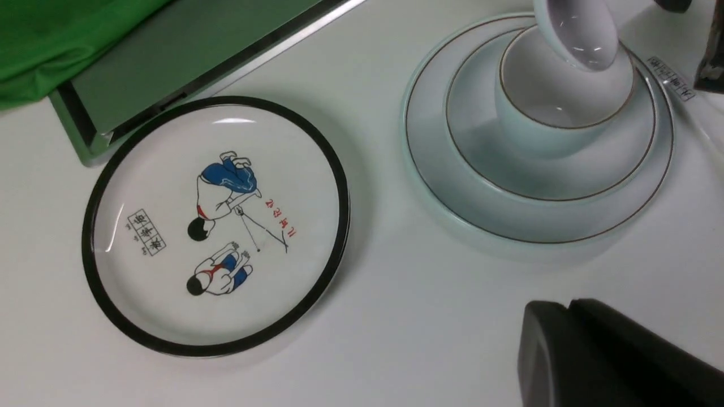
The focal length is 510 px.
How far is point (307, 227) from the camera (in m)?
0.36
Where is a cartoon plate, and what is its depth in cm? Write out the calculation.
Position in the image: (215, 225)
Endpoints: (82, 245), (346, 209)
Size in pixels = √((346 - 82)² + (245 - 209)²) = 266 px
True size ≈ 18.7 cm
Distance = focal length × true size / size in pixels = 510 × 18.7 / 266 = 35.9 cm
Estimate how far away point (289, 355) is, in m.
0.34
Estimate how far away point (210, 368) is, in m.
0.34
